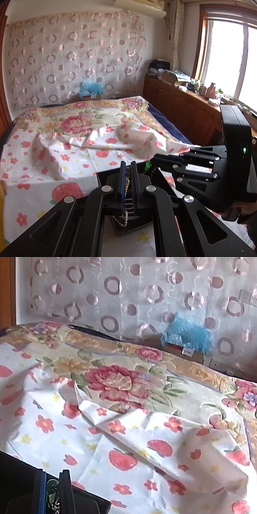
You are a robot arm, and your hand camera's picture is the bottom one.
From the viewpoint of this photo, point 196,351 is 177.4 cm away.
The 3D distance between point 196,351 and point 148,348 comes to 60.8 cm.
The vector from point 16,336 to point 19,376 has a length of 35.9 cm.
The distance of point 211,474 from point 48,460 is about 41.3 cm.
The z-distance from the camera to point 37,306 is 205.6 cm.
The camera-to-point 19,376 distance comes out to 83.7 cm.
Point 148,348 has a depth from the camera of 131.6 cm.
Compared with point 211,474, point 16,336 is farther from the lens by 49.9 cm.
